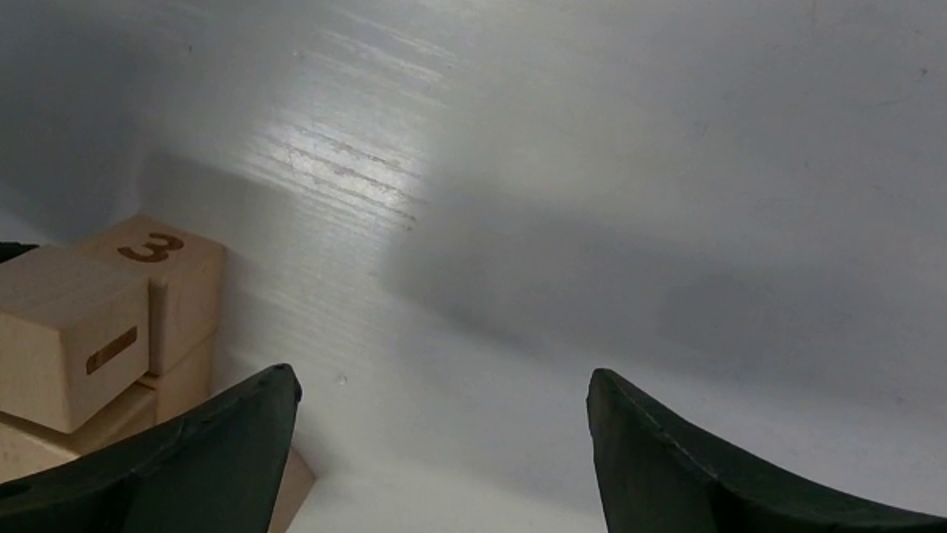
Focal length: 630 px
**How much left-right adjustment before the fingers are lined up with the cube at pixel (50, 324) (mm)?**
83 millimeters left

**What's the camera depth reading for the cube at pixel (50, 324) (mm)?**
134 millimeters

